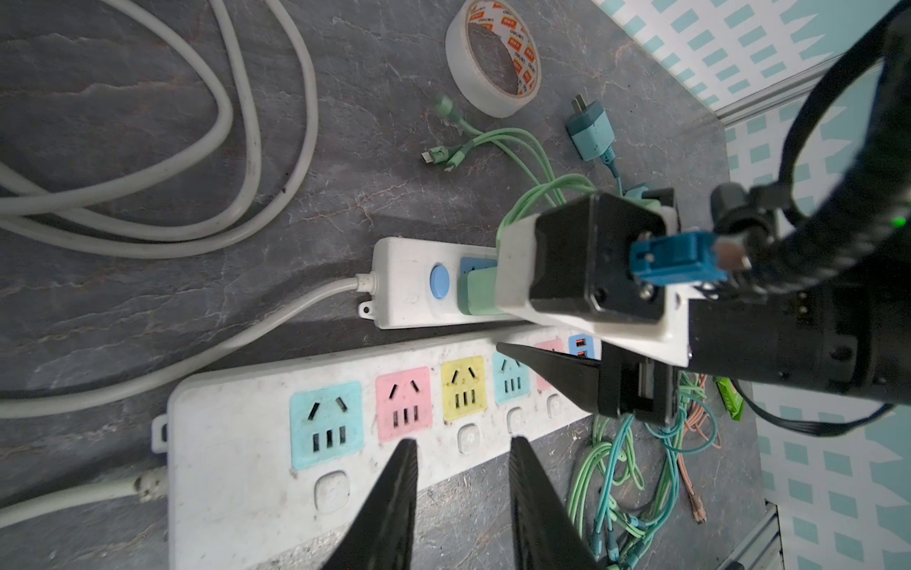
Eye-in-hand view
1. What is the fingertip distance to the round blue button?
About 120 millimetres.
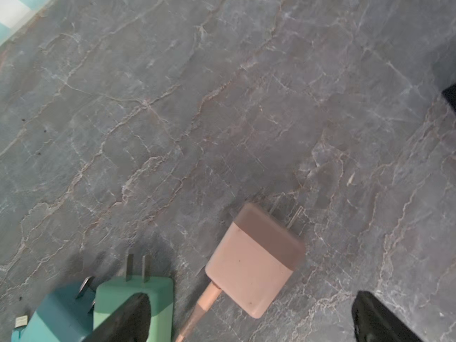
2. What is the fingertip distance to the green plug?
About 98 millimetres.
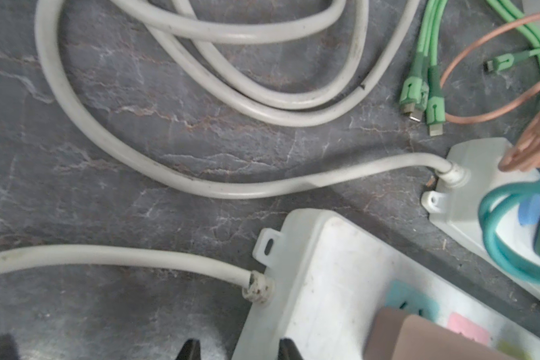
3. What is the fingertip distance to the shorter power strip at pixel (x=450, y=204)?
About 148 millimetres.
